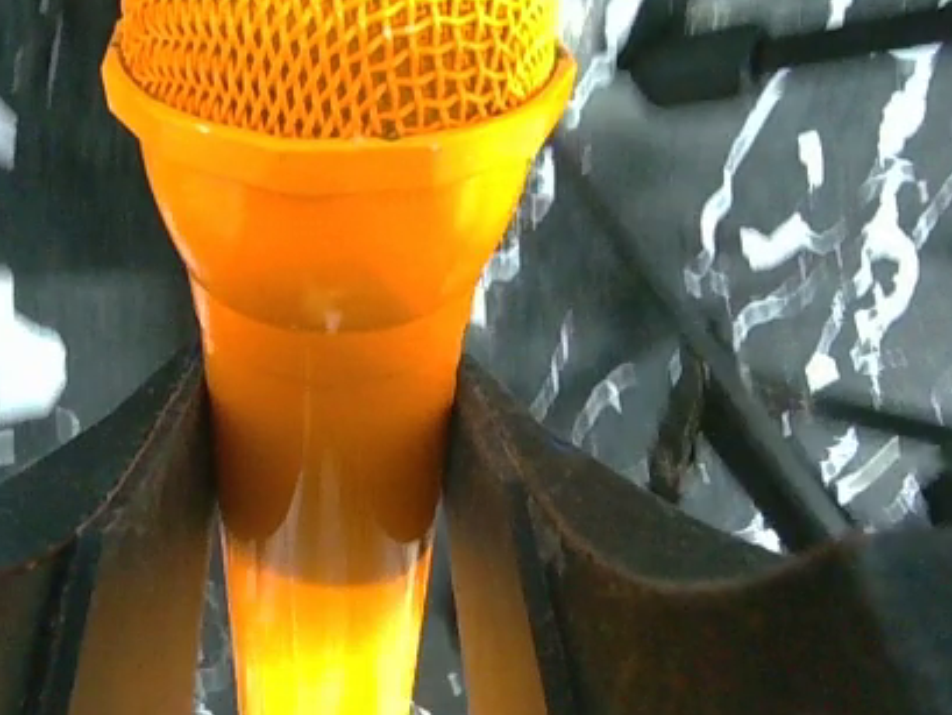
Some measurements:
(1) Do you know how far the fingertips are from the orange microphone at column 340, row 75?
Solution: The straight-line distance between the gripper tips and the orange microphone at column 340, row 75 is 73 millimetres.
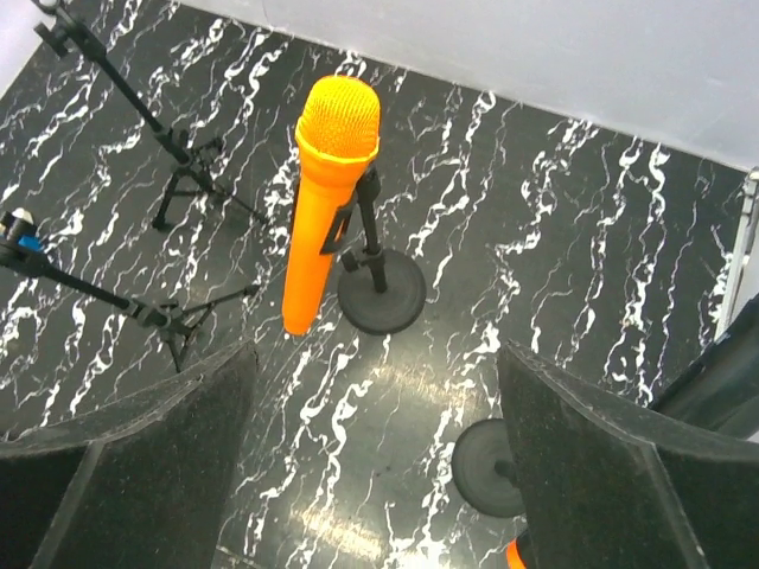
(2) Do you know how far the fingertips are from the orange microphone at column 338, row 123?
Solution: The straight-line distance between the gripper tips and the orange microphone at column 338, row 123 is 152 millimetres.
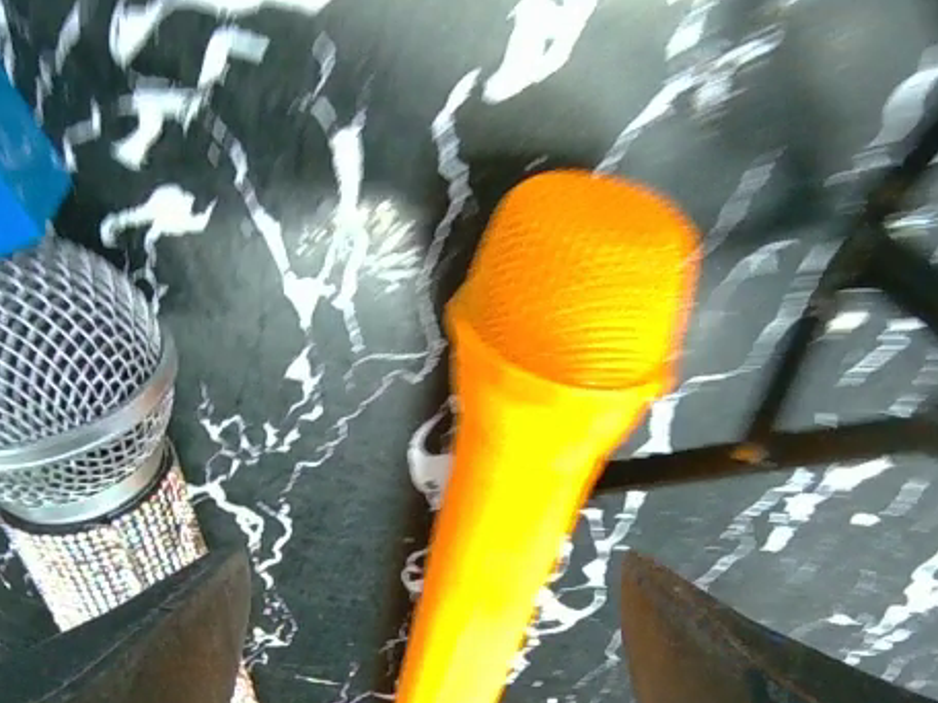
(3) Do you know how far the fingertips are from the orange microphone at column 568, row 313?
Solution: The straight-line distance between the gripper tips and the orange microphone at column 568, row 313 is 55 millimetres.
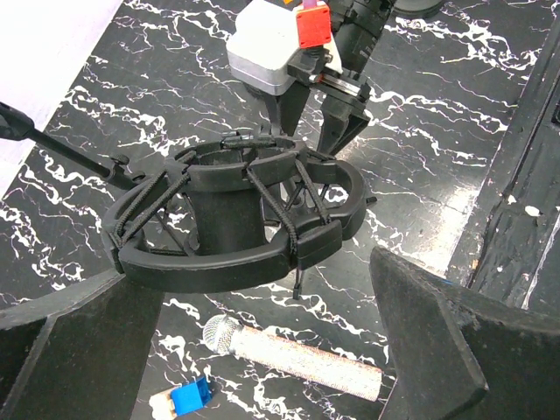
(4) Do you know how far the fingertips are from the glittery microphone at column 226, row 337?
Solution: The straight-line distance between the gripper tips and the glittery microphone at column 226, row 337 is 331 millimetres.
